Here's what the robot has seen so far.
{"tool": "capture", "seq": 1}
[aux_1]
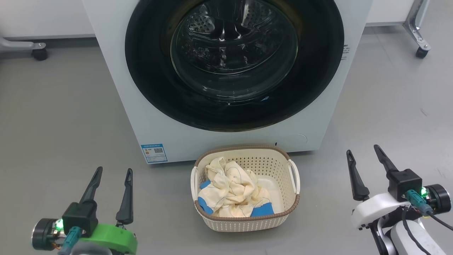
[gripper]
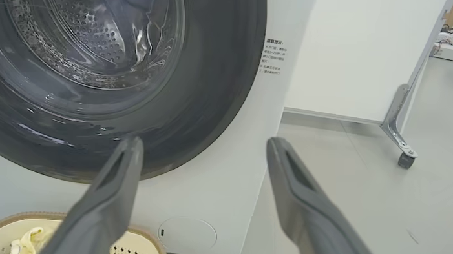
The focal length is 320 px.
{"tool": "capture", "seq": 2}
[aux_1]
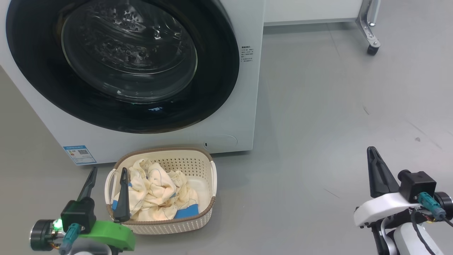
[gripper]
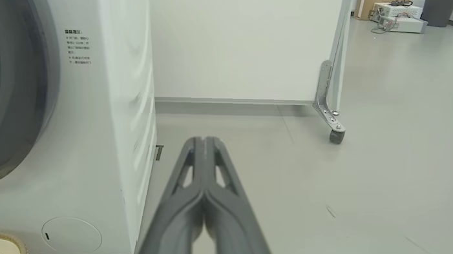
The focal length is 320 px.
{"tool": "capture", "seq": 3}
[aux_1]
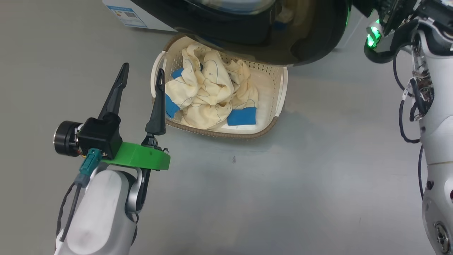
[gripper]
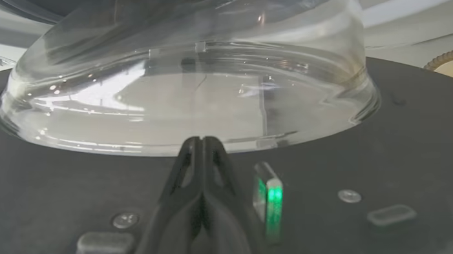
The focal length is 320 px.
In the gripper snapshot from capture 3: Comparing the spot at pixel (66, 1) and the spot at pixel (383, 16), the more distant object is the spot at pixel (383, 16).
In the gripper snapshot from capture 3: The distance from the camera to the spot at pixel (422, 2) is 12.2 in.
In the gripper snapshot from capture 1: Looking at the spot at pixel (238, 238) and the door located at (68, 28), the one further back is the spot at pixel (238, 238).
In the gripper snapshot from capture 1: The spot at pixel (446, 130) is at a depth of 56.2 in.
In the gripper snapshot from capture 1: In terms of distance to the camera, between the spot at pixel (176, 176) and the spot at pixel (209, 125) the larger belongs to the spot at pixel (176, 176).
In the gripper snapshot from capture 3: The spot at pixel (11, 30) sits 12.2 in from the camera.
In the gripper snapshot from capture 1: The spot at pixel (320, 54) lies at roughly 41.6 in from the camera.
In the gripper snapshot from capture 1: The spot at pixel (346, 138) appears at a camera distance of 47.6 in.
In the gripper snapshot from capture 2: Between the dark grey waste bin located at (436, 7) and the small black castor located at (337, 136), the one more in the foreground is the small black castor.
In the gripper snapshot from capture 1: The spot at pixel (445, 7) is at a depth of 39.2 in.
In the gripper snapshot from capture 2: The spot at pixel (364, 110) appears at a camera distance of 52.1 in.
